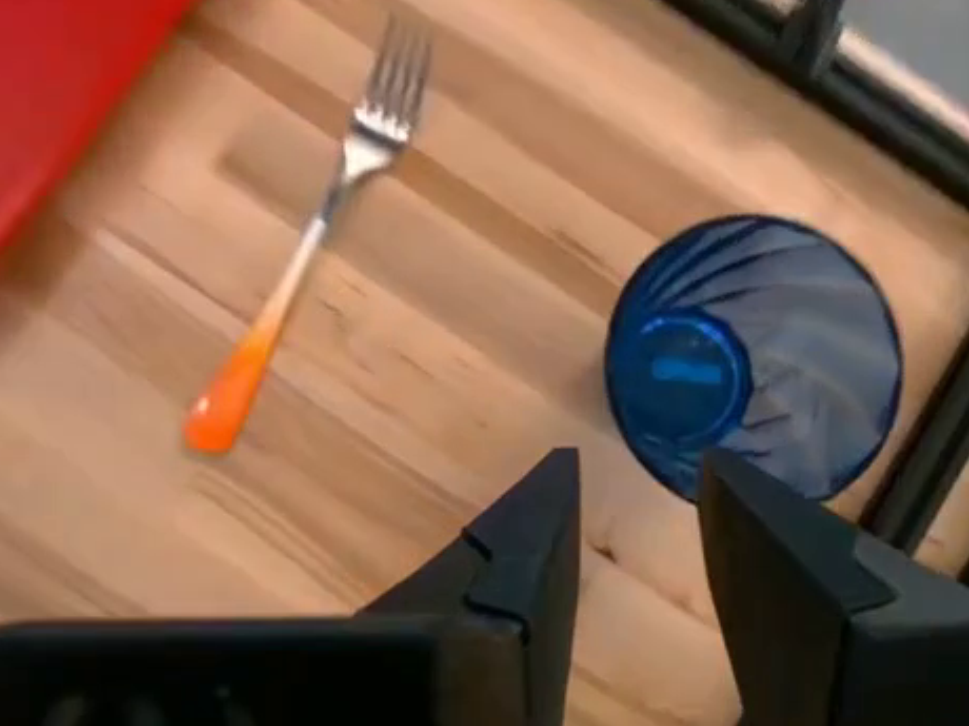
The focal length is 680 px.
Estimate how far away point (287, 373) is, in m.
0.300
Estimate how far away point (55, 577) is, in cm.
28.6
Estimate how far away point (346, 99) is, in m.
0.311
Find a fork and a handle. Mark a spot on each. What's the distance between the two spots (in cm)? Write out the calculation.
Fork: at (384, 123), depth ≈ 30.9 cm
Handle: at (220, 411), depth ≈ 29.4 cm
Gap in the image plane ≈ 14.6 cm
Depth gap = 30.9 - 29.4 = 1.5 cm
Straight-line distance = √(gap in the image plane² + depth gap²) = √(14.6² + 1.5²) = 14.7 cm
